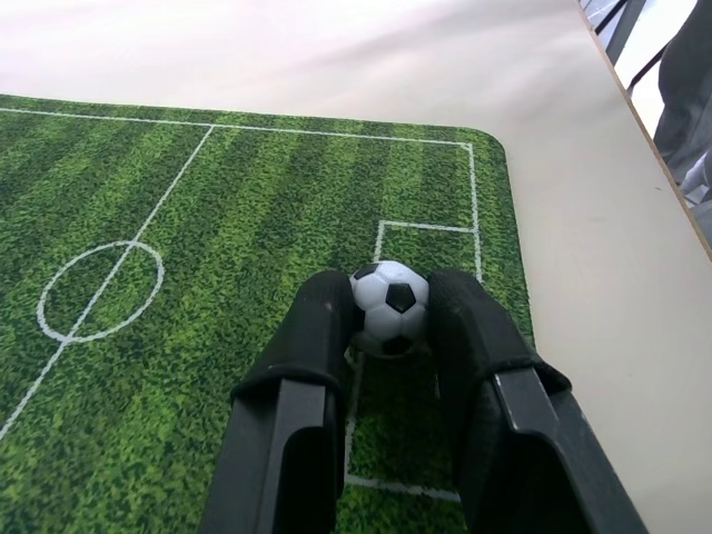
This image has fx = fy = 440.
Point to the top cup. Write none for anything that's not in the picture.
none

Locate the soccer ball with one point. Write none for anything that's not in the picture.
(389, 305)

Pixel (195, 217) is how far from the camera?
14.6 cm

